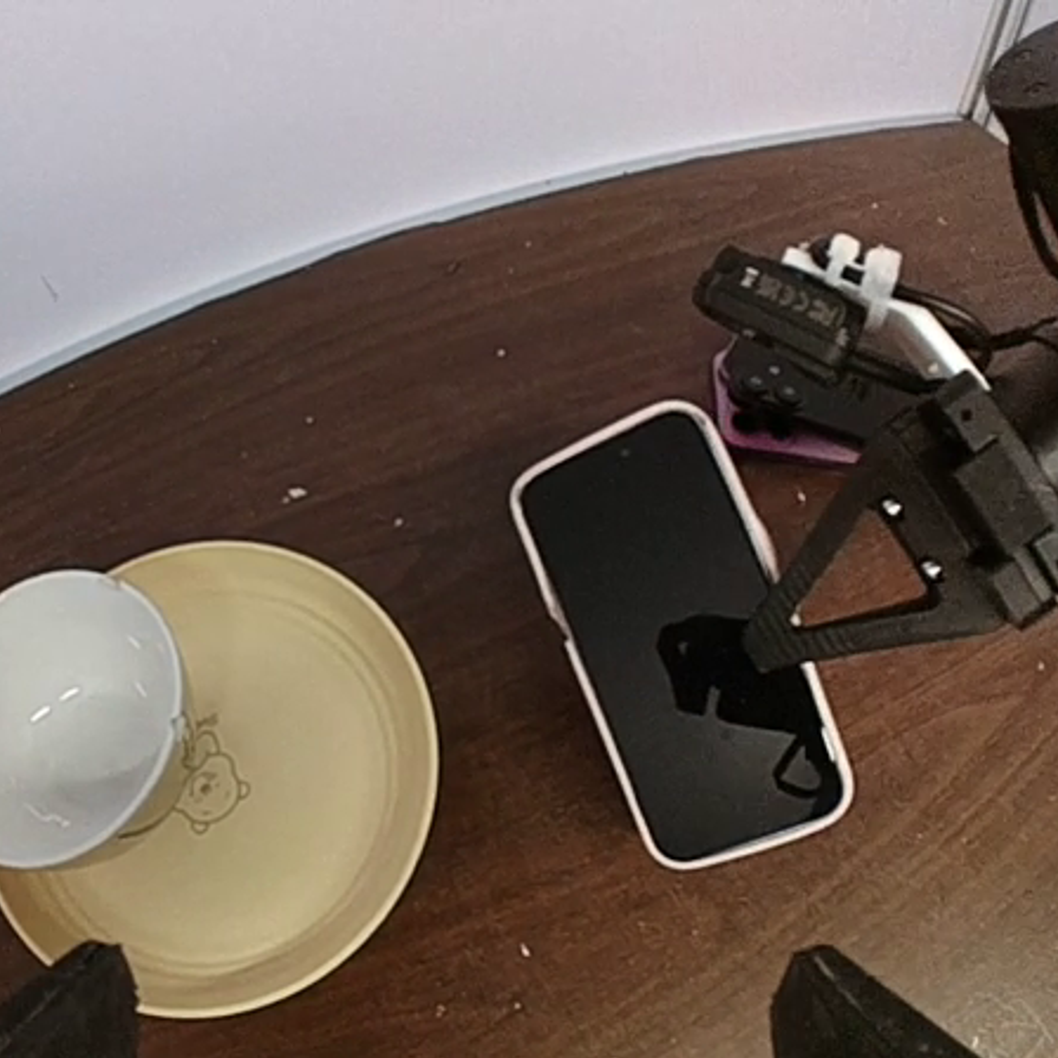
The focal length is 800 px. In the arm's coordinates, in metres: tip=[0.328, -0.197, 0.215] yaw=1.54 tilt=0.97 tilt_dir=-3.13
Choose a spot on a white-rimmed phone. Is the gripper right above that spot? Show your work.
White-rimmed phone: pixel (645, 541)
Spot straight below the gripper: (491, 1019)
Offset right in the picture: about 0.056 m
Offset up in the picture: about 0.148 m
Picture right, in the arm's axes = (cos(yaw), sin(yaw)) = (cos(1.54), sin(1.54)) = (0.031, 1.000)
Picture up, in the arm's axes = (-sin(yaw), cos(yaw)) = (-1.000, 0.031)
Move = offset right * picture right + offset up * picture up = 0.056 * (0.031, 1.000) + 0.148 * (-1.000, 0.031) = (-0.146, 0.061) m
Target = tip + move = (0.328, -0.197) + (-0.146, 0.061) = (0.182, -0.136) m
Distance to move = sqrt((-0.146)^2 + 0.061^2) = 0.158 m
Lined up (within 0.02 m)? 0.158 >= 0.02, so no
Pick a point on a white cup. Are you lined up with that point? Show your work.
White cup: pixel (53, 721)
Spot straight below the gripper: (491, 1019)
Offset right in the picture: about -0.180 m
Offset up in the picture: about 0.108 m
Picture right, in the arm's axes = (cos(yaw), sin(yaw)) = (cos(1.54), sin(1.54)) = (0.031, 1.000)
Picture up, in the arm's axes = (-sin(yaw), cos(yaw)) = (-1.000, 0.031)
Move = offset right * picture right + offset up * picture up = -0.180 * (0.031, 1.000) + 0.108 * (-1.000, 0.031) = (-0.114, -0.177) m
Target = tip + move = (0.328, -0.197) + (-0.114, -0.177) = (0.214, -0.374) m
Distance to move = sqrt((-0.114)^2 + (-0.177)^2) = 0.211 m
Lined up (within 0.02 m)? 0.211 >= 0.02, so no
